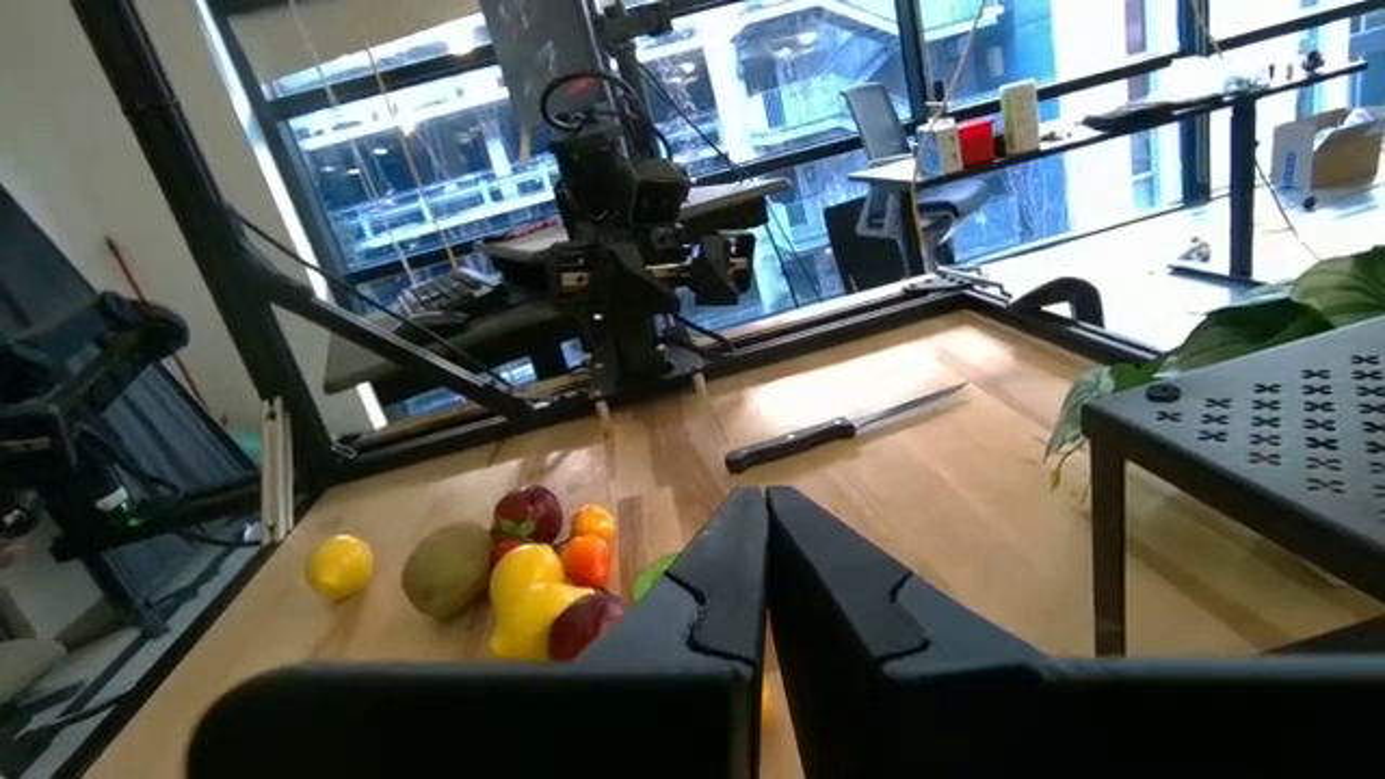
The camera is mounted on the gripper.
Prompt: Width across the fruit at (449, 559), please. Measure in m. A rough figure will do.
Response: 0.06

